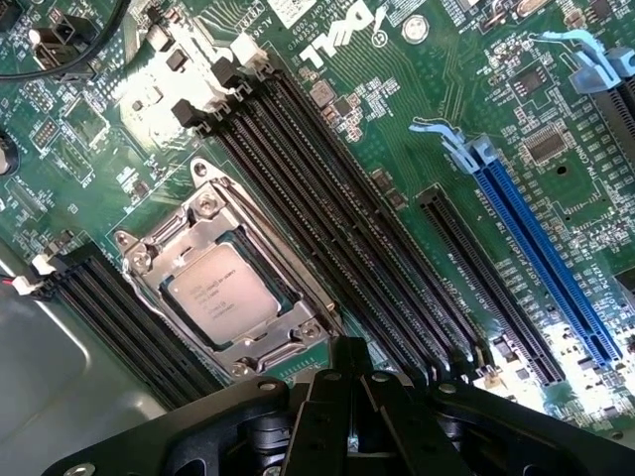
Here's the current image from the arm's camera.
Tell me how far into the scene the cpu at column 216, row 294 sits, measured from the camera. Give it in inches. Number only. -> 6.8
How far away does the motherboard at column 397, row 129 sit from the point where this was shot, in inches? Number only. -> 5.4
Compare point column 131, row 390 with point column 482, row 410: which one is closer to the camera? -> point column 482, row 410
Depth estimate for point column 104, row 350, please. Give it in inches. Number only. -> 8.5
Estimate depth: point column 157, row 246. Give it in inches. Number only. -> 6.8
